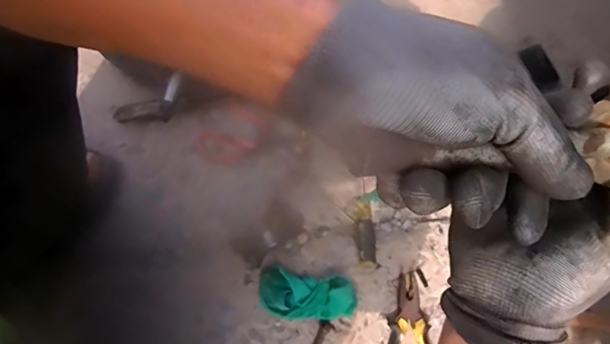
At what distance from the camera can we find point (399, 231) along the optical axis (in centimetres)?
72.0

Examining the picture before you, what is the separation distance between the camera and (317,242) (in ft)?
2.310

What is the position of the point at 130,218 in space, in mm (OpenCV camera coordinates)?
(-277, 74, 708)

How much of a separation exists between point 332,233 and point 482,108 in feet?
1.823

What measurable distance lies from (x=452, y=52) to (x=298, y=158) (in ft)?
1.852

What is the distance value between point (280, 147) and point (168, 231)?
22.3 cm

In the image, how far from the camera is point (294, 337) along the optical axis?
2.148 ft

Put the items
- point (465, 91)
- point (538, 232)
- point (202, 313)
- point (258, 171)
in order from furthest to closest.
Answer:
point (258, 171), point (202, 313), point (538, 232), point (465, 91)

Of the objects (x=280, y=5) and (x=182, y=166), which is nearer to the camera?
(x=280, y=5)

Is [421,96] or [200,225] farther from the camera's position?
[200,225]

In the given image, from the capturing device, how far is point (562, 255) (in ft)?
0.755

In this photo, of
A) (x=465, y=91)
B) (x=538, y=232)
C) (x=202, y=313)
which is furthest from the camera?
(x=202, y=313)

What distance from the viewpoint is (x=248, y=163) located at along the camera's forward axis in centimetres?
74.0

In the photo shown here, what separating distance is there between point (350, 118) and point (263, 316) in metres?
0.538

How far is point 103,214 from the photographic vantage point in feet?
2.308

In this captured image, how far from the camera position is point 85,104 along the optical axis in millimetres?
751

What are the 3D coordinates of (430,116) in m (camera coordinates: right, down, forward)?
(0.049, -0.021, 0.173)

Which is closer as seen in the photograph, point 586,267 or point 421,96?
point 421,96

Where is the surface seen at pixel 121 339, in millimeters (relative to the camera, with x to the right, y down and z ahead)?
(-269, 245, 651)

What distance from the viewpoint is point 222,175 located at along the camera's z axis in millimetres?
738

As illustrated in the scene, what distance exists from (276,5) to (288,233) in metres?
0.529

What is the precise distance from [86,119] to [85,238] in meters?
0.196

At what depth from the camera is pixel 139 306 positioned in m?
0.662
